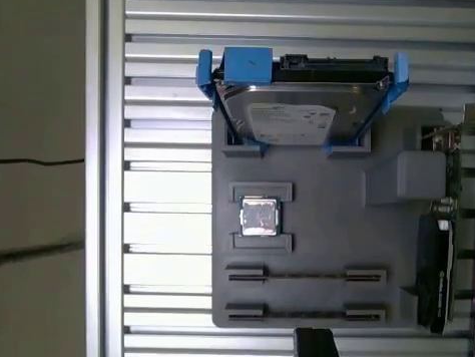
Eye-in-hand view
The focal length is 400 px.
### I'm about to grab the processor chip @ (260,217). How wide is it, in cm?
3.5 centimetres

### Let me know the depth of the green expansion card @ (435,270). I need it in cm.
30.5 centimetres

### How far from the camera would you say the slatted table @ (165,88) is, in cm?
37.1 centimetres

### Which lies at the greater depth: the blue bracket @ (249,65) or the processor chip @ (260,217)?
The processor chip

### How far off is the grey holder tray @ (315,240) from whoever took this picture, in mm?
370 millimetres

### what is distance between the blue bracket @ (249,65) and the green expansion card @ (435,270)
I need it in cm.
20.2 centimetres

